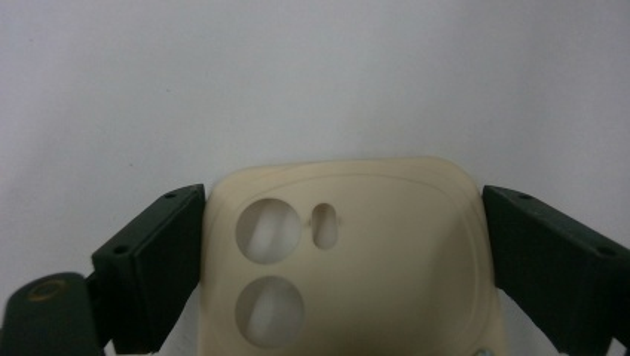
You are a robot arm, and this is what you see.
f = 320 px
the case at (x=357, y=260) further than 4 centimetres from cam yep
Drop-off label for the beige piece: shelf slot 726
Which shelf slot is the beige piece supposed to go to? It should go to shelf slot 726.
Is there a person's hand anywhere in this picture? No, there's no hand in view.
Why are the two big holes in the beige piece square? They aren't square; the two big holes are round.
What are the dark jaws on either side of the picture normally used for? Gripping and holding objects
